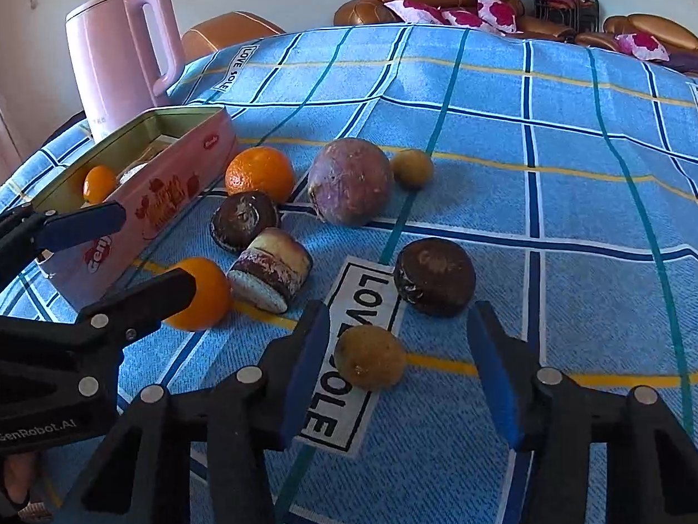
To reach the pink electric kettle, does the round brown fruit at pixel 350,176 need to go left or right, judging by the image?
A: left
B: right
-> A: left
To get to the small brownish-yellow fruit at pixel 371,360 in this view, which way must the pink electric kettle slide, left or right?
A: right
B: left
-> A: right
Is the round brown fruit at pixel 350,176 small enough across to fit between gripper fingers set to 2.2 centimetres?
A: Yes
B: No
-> B: No
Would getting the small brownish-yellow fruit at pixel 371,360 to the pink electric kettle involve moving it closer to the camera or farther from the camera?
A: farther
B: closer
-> A: farther
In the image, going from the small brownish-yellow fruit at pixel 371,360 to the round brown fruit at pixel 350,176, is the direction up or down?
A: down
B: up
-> B: up
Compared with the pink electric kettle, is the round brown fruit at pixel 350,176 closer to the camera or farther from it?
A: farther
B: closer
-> B: closer
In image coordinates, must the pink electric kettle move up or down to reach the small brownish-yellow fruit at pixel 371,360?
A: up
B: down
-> B: down
